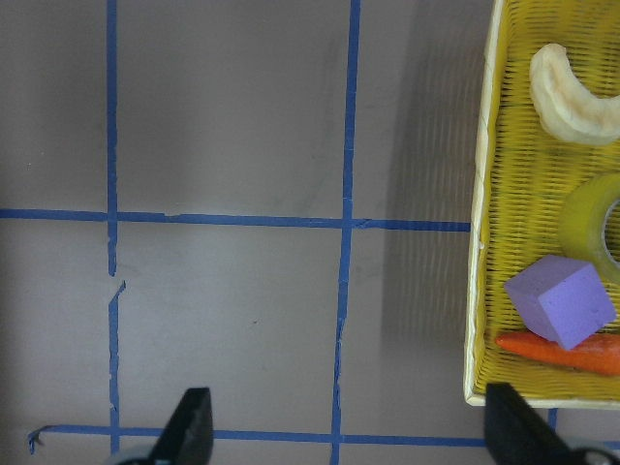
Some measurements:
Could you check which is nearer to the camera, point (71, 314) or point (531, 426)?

point (531, 426)

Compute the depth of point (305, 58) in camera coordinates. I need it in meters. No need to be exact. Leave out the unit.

0.45

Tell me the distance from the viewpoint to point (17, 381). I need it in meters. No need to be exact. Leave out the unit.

0.49

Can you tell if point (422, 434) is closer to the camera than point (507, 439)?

no

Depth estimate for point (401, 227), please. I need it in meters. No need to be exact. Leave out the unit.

0.47

